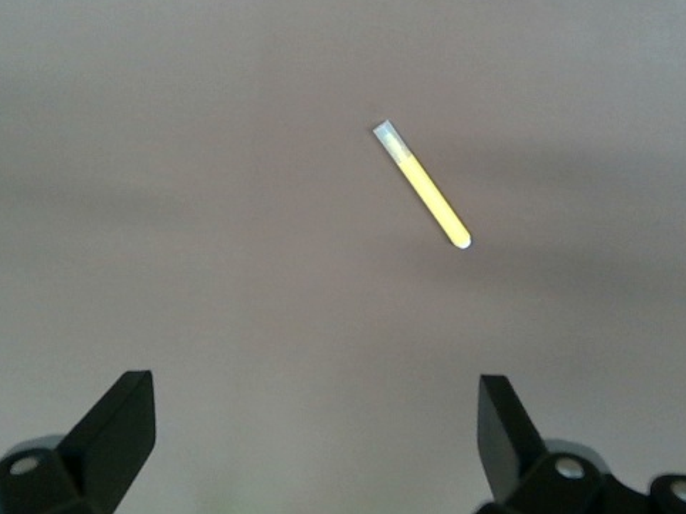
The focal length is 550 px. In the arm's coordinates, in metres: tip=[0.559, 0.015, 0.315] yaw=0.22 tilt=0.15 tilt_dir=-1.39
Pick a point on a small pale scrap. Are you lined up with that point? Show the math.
Small pale scrap: at (454, 228)
Spot straight below the gripper: (343, 157)
Error right in the picture ~ 0.098 m
Error up in the picture ~ -0.066 m
Picture right, in the arm's axes = (cos(yaw), sin(yaw)) = (cos(0.22), sin(0.22)) = (0.976, 0.218)
Picture up, in the arm's axes = (-sin(yaw), cos(yaw)) = (-0.218, 0.976)
Move = error right * picture right + error up * picture up = 0.098 * (0.976, 0.218) + (-0.066) * (-0.218, 0.976) = (0.110, -0.043) m
Goal = tip + move = (0.559, 0.015) + (0.110, -0.043) = (0.669, -0.028) m
Length of the move = sqrt(0.110**2 + (-0.043)**2) = 0.118 m
Lined up (within 0.02 m)? 0.118 >= 0.02, so no
